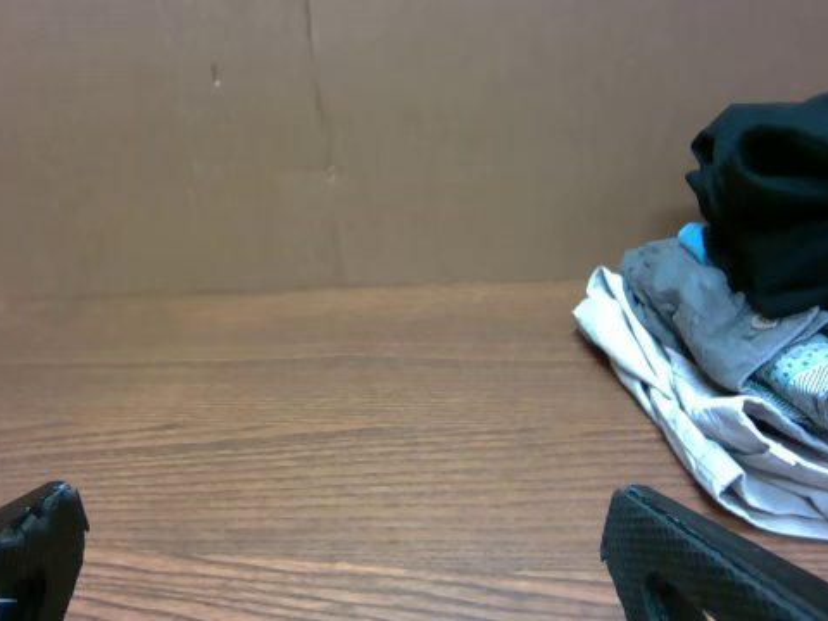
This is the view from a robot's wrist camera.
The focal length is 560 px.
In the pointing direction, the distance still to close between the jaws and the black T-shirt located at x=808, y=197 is 214 mm.
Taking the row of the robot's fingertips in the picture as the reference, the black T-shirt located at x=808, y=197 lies above it.
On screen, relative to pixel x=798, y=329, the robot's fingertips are lower.
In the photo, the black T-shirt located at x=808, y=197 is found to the right of the gripper.
